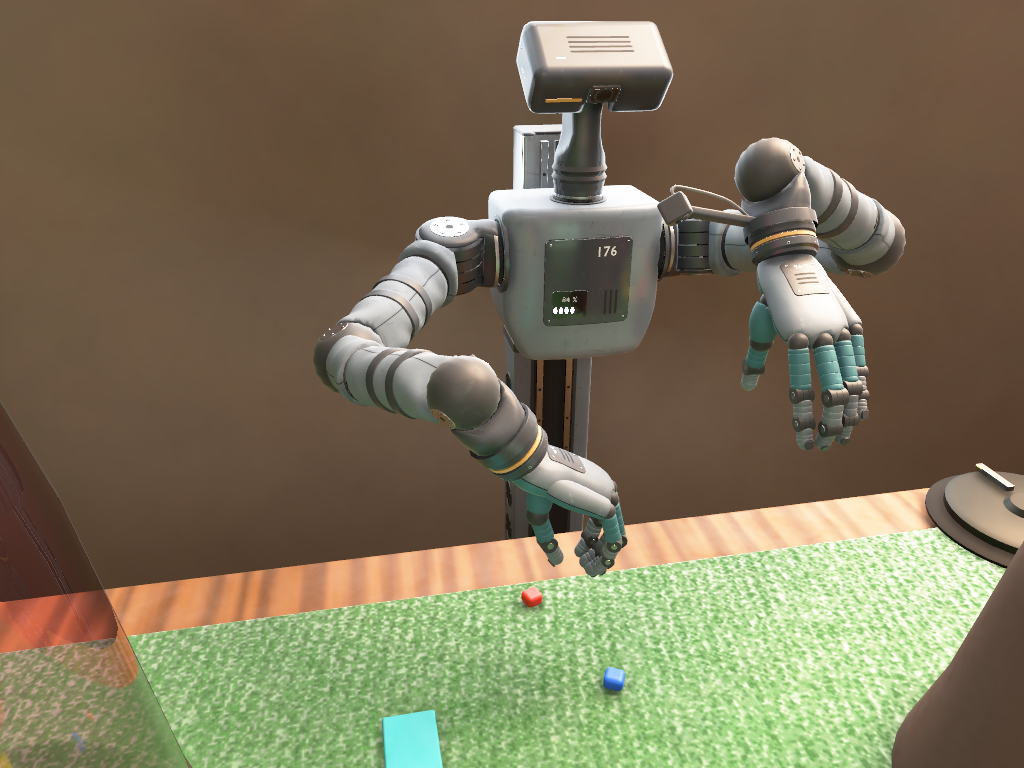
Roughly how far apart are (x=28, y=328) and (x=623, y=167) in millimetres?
1179

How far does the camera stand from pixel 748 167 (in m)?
0.72

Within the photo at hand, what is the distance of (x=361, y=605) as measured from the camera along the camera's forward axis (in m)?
0.88

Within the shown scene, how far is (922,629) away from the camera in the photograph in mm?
850

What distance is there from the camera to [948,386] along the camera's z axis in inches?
77.29

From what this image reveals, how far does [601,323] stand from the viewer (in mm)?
1108

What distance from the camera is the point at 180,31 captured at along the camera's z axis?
51.18 inches

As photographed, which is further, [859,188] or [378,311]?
[859,188]

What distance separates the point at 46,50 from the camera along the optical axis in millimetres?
1274

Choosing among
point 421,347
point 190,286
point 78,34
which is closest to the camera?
point 78,34

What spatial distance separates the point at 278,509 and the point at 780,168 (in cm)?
135.9

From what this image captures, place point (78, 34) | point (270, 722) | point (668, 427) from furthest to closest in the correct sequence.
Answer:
point (668, 427), point (78, 34), point (270, 722)

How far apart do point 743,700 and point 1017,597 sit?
0.934ft

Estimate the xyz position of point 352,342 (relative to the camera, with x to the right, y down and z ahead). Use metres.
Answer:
(-0.165, -0.043, 0.802)

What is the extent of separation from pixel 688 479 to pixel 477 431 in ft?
4.48

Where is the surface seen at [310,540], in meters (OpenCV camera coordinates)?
(-0.461, 0.358, 1.778)

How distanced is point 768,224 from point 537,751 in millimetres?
523

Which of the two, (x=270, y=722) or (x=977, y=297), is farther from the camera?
(x=977, y=297)

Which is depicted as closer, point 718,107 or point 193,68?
point 193,68

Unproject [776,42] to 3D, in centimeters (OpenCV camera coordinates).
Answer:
(51.3, -66.3, 150.7)

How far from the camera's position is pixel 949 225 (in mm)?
1762

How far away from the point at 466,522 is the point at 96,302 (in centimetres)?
91.2

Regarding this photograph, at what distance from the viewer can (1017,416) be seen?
6.741 ft
